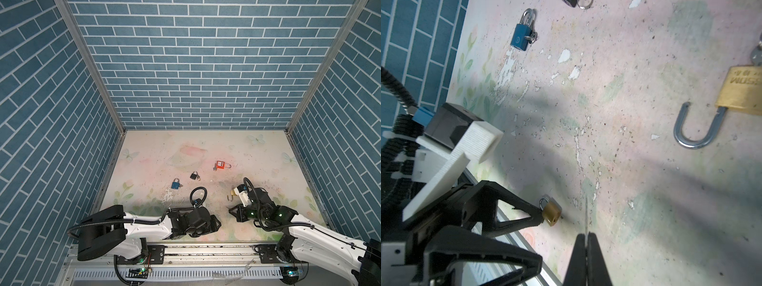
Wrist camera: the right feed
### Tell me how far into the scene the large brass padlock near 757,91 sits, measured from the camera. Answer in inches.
3.8 in

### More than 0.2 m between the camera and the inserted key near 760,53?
no

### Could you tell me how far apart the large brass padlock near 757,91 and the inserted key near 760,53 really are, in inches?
1.1 in

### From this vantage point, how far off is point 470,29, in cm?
48.5 cm

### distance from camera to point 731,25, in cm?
11.7 cm

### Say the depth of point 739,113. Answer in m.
0.107 m

